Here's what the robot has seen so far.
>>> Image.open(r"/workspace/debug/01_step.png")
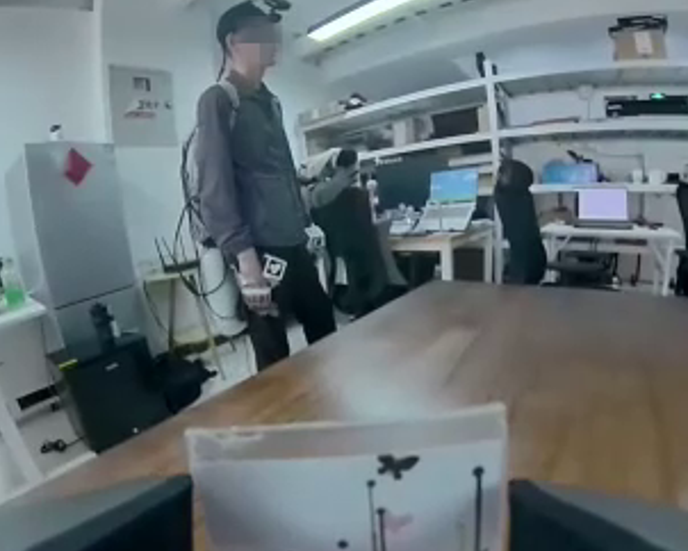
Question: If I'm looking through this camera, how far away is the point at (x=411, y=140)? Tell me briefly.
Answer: 3.05 m, roughly.

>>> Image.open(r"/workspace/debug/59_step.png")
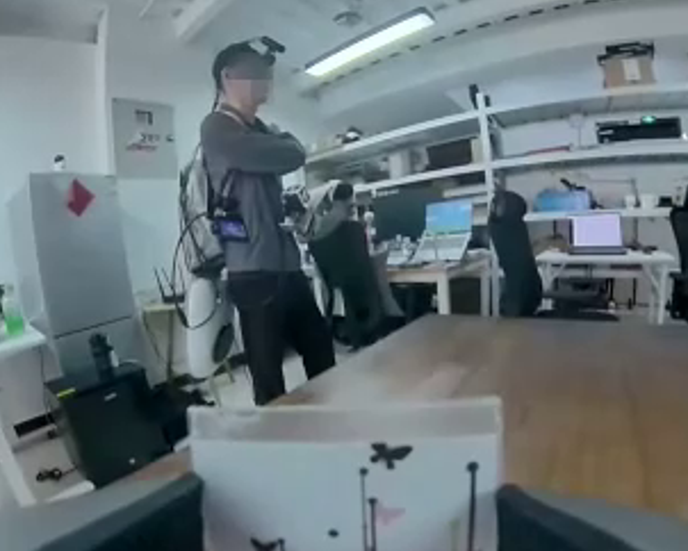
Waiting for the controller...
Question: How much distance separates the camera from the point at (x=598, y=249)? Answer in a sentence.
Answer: The depth is 1.89 m.

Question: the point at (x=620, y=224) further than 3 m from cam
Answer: no

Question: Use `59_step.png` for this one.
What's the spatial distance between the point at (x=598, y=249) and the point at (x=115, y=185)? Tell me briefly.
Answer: About 2.94 m apart.

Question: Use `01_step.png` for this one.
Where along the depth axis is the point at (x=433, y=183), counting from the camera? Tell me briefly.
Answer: Around 2.25 m.

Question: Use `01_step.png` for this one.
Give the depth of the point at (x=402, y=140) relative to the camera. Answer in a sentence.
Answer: The camera is 3.08 m from the point at (x=402, y=140).

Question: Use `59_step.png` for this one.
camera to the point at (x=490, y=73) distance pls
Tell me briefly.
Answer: 3.07 m from the camera.

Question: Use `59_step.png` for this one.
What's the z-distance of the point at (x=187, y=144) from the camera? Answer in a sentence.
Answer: It's about 2.49 m away.

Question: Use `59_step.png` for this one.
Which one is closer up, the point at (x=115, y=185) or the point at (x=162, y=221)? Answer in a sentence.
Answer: The nearer one is the point at (x=115, y=185).

